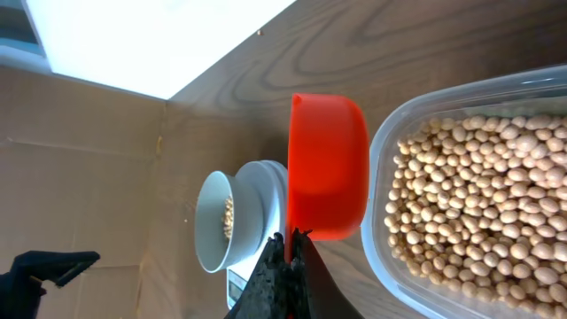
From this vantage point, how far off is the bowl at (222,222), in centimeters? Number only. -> 40.6
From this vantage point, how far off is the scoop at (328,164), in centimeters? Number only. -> 11.3
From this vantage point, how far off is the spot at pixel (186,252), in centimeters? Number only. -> 65.4
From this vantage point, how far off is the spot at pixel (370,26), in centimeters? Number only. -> 29.5
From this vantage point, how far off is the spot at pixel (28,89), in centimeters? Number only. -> 85.0
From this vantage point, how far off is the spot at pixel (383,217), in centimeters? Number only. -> 17.7
